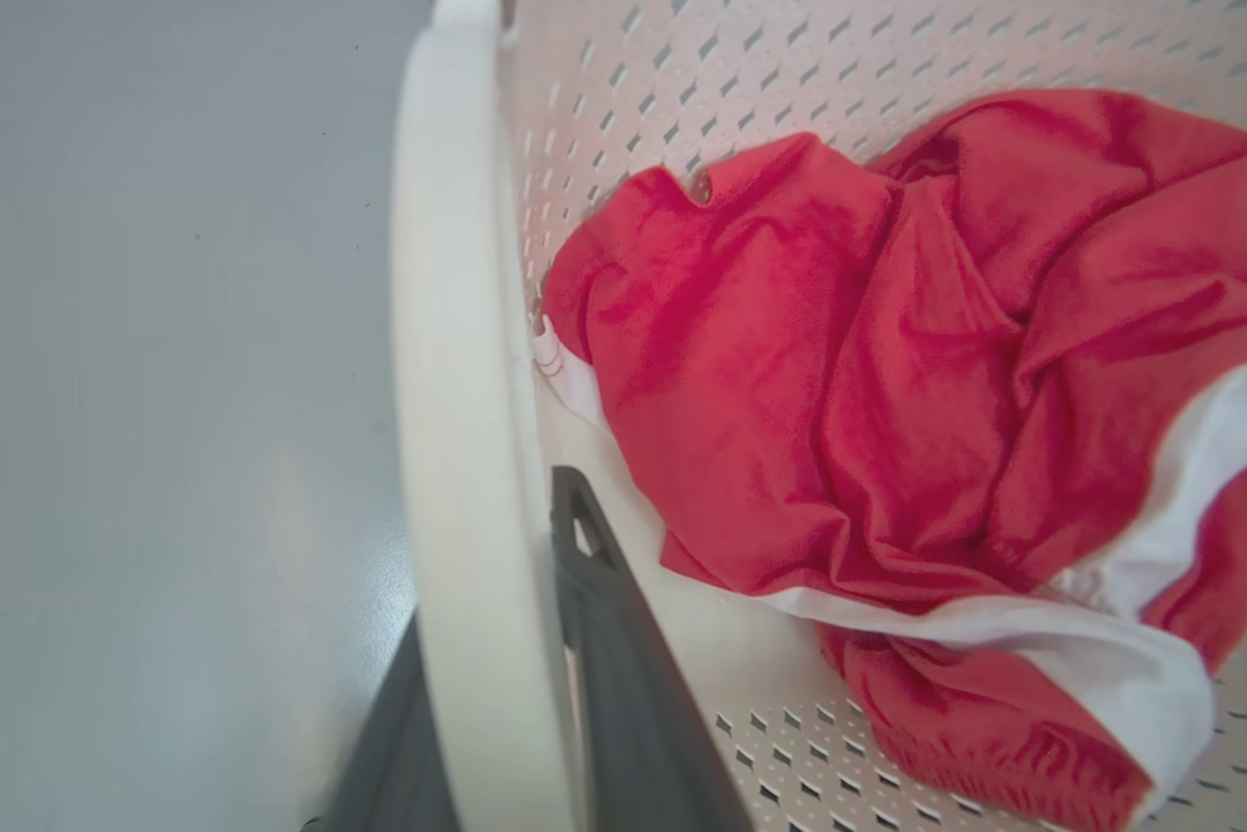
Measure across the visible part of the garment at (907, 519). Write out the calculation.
True size: about 19.4 cm
Endpoints: (907, 136), (907, 770)
Size in pixels = 770 - 136 = 634 px
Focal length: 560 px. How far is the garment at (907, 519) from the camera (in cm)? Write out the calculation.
Depth = focal length * true size / size in pixels = 560 * 19.4 / 634 = 17.1 cm
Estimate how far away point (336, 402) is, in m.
0.20
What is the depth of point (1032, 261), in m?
0.15
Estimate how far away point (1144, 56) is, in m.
0.15
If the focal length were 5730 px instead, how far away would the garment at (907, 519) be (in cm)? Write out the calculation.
Depth = focal length * true size / size in pixels = 5730 * 19.4 / 634 = 175.3 cm
